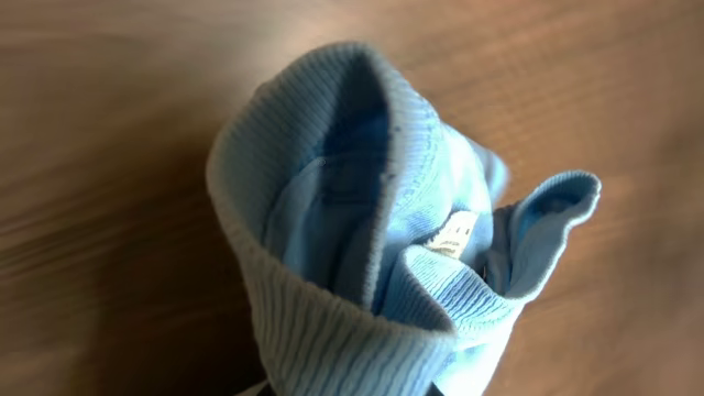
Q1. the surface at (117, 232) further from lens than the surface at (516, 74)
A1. no

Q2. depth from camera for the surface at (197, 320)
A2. 7.1in

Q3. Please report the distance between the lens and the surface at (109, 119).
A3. 5.9in

